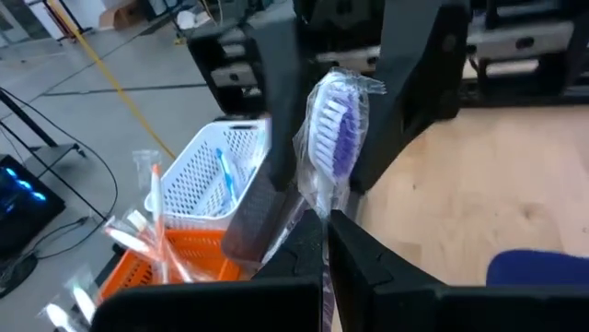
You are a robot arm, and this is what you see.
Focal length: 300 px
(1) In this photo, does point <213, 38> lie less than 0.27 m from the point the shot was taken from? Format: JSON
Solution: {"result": true}
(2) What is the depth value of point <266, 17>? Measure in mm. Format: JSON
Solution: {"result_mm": 136}
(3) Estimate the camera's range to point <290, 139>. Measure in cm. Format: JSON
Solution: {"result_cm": 11.0}
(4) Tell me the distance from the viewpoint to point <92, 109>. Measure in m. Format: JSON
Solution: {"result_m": 3.276}
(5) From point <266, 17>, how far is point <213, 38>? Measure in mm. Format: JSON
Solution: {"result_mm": 36}
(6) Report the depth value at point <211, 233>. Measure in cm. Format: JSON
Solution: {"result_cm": 37.0}
